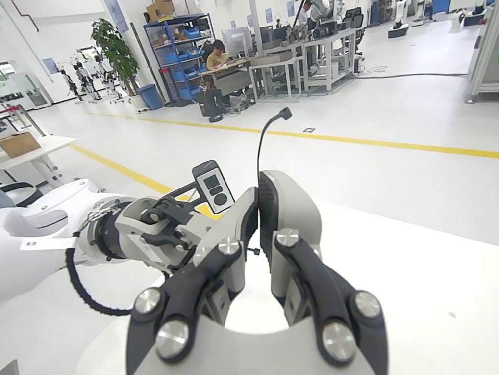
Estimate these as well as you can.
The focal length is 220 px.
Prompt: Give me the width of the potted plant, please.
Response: 0.5 m.

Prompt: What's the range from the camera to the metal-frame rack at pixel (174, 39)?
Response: 4.5 m.

